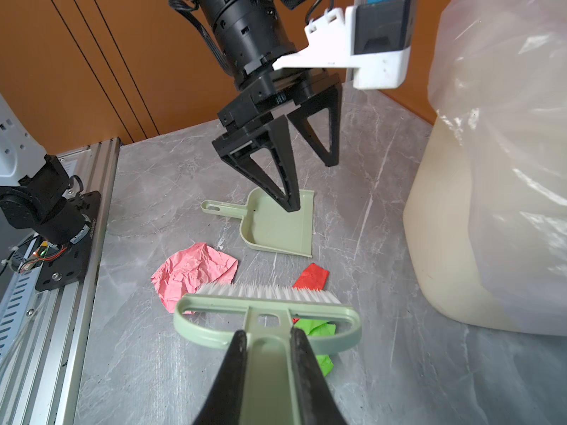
**Camera distance of point (170, 140)?
(A) 59.8cm
(B) 41.8cm**
A

**How far does point (381, 188) lie from the point of view of this shot?
(A) 44.2cm
(B) 89.4cm**
A

**What's the camera's distance to point (106, 356)?
(A) 76.2cm
(B) 18.3cm
(C) 29.5cm
(D) 47.4cm**
C

**Depth of point (83, 14) from the viewer?
(A) 45.4cm
(B) 73.6cm**
A

